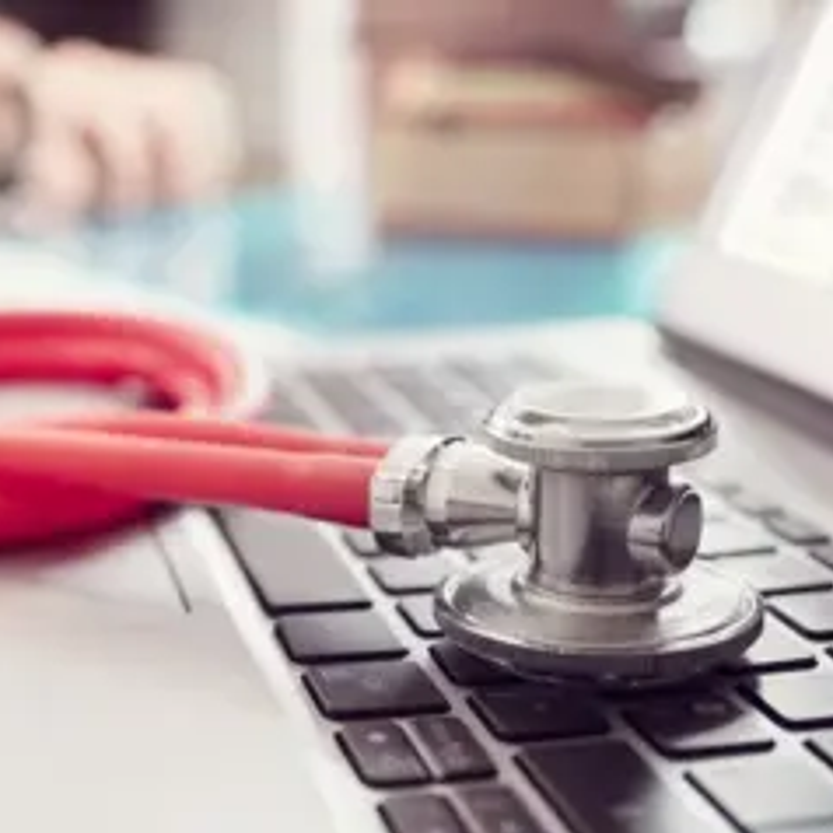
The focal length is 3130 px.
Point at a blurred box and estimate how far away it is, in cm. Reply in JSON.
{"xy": [526, 155], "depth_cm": 165.1}
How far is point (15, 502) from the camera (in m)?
0.72
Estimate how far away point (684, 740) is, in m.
0.65
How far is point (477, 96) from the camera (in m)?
1.65
